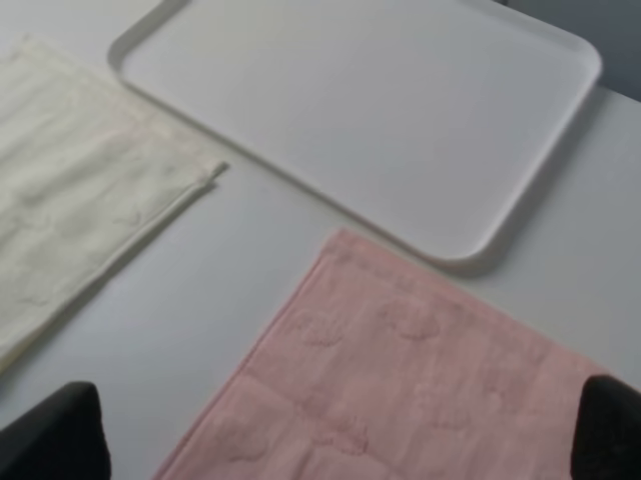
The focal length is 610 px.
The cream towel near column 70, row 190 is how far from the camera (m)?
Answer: approximately 0.485 m
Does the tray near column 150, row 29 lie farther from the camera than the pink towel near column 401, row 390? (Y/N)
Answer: Y
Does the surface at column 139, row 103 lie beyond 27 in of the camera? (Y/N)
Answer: N
